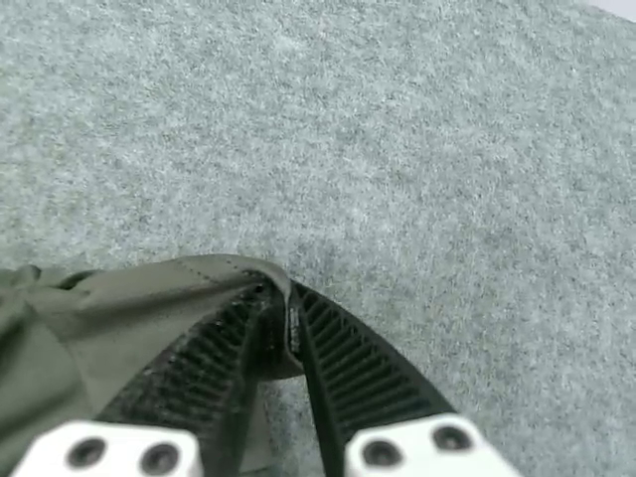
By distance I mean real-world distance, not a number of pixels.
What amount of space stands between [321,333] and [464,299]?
0.114 meters

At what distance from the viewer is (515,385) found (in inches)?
7.87

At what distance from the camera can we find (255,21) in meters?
0.225

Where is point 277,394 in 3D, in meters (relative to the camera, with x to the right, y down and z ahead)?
(-0.014, 0.064, 0.179)

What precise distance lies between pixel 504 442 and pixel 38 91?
24.9 centimetres

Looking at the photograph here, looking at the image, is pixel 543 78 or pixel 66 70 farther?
pixel 543 78

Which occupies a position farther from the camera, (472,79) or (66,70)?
(472,79)

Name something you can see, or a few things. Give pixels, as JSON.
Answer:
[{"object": "shirt", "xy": [128, 299]}]

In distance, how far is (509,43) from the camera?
0.252m

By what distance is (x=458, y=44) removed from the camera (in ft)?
0.804

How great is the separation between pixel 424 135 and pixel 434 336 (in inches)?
3.85

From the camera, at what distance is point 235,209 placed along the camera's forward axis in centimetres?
19.6

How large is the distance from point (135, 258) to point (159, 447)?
0.121m

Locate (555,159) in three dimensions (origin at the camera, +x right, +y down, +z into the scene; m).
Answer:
(0.127, -0.038, 0.237)

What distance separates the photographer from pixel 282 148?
0.209m

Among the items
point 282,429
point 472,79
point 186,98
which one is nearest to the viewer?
point 282,429

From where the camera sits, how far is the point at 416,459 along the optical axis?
7.3 centimetres

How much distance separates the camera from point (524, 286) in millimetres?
214
